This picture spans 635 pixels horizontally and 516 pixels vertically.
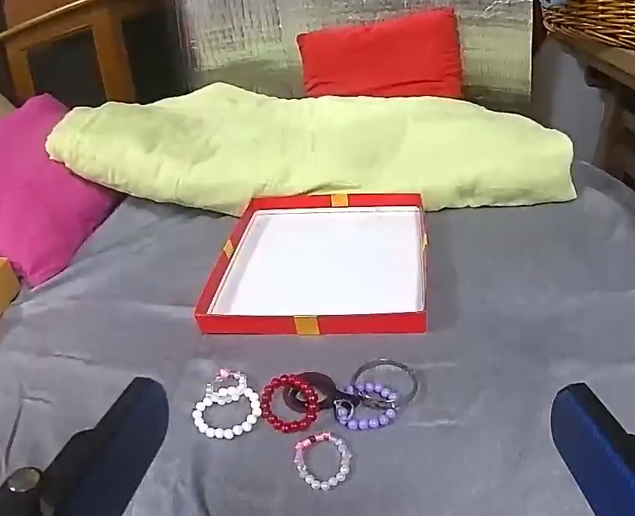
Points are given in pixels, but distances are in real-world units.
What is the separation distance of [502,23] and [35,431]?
125.7cm

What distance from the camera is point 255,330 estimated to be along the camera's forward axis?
20.34 inches

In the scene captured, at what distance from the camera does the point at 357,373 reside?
1.475 feet

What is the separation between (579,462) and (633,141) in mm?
1277

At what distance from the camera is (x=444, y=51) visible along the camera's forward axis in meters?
1.030

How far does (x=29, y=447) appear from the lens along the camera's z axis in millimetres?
410

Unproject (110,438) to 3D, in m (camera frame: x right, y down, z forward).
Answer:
(-0.045, 0.039, 0.087)

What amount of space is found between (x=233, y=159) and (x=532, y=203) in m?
0.483

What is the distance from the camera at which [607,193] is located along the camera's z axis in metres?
0.661

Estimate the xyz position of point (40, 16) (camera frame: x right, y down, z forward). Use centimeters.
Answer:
(-78.1, -65.1, 97.2)

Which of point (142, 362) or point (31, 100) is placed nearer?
point (142, 362)

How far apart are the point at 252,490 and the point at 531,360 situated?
298mm

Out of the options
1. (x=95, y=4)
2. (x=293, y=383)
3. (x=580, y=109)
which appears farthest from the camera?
(x=580, y=109)

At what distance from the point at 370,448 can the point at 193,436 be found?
6.66 inches

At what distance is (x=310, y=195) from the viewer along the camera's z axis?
70.8 centimetres

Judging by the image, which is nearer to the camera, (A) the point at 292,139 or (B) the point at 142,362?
(B) the point at 142,362

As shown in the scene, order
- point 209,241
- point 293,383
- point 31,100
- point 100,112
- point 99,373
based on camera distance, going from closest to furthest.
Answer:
1. point 293,383
2. point 99,373
3. point 209,241
4. point 100,112
5. point 31,100

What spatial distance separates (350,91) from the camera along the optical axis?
3.611ft

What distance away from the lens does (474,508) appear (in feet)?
1.032

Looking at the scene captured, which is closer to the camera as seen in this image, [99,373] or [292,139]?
[99,373]

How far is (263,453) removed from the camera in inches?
15.34

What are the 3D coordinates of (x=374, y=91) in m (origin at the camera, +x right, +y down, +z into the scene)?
(0.135, -0.411, 1.077)

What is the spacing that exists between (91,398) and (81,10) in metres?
1.002
